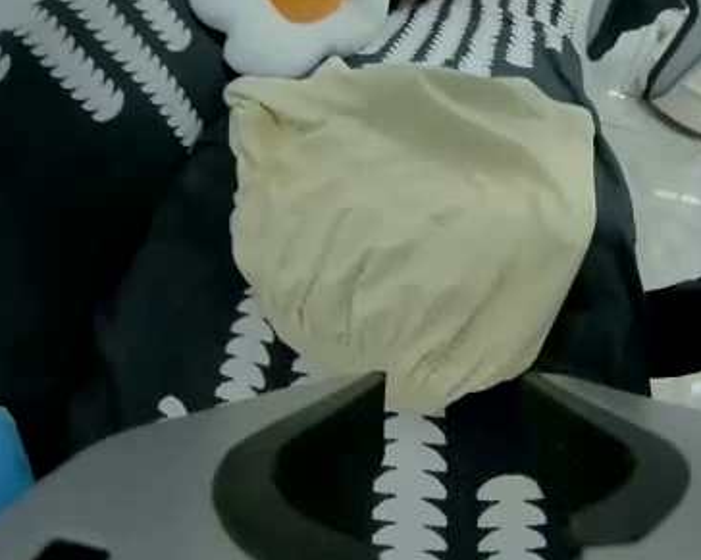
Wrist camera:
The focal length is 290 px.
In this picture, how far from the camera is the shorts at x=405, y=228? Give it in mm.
218 mm
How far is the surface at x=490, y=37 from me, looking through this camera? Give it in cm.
34.9 cm
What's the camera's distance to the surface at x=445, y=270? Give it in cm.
19.7 cm
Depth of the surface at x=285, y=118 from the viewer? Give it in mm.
293 mm
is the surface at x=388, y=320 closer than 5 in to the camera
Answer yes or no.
no
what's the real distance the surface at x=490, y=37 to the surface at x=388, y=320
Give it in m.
0.503 m
